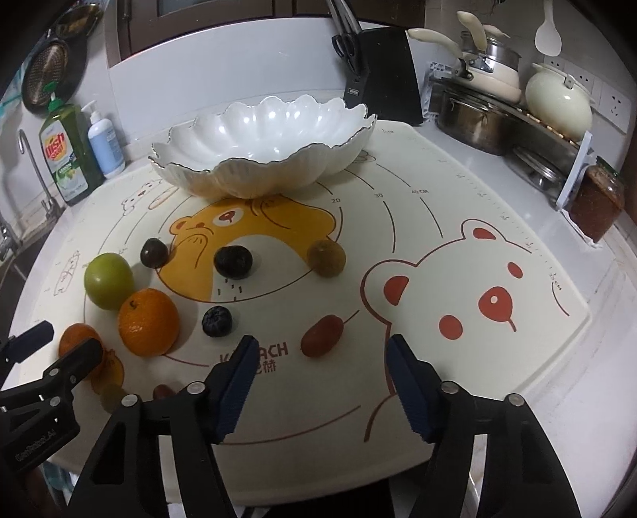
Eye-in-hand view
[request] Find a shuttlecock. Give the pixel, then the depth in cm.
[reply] The camera can't see the shuttlecock from here.
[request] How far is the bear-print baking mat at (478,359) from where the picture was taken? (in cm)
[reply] 13.7 cm
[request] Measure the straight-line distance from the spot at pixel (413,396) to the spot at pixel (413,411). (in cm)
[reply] 0.6 cm
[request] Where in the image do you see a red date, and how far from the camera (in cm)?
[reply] (321,335), 15.0 cm
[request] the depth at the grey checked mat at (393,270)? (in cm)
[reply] I can't tell, because I don't see any grey checked mat.
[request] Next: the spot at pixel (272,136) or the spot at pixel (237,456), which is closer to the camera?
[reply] the spot at pixel (237,456)
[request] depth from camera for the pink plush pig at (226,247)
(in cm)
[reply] The camera can't see the pink plush pig from here.
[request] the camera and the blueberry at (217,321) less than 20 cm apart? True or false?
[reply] true
